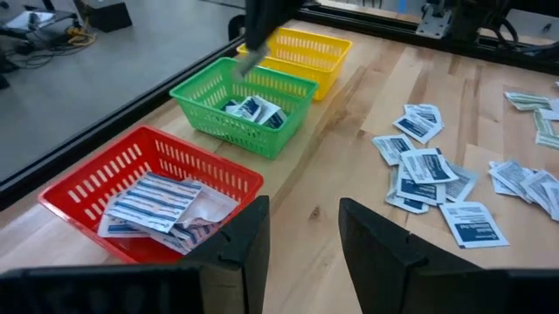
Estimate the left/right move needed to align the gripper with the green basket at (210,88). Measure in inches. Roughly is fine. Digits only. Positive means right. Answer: -4
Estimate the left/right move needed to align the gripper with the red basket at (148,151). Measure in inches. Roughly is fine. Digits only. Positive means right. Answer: -6
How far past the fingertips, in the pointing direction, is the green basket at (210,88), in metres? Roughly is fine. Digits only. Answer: 0.31
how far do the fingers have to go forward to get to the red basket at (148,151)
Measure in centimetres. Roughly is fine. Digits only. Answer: 19
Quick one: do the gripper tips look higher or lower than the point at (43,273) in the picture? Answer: higher
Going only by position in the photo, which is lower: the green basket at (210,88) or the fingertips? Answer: the fingertips
